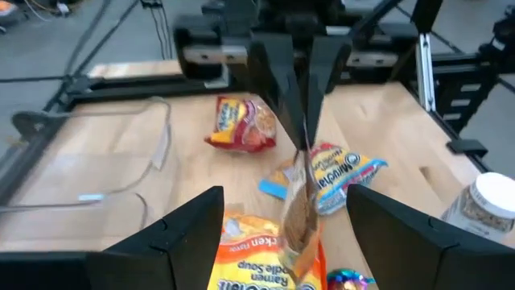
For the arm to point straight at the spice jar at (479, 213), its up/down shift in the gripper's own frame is 94 mm down.
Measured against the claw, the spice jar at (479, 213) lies right.
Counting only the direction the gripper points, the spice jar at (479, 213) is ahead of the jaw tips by 123 mm.
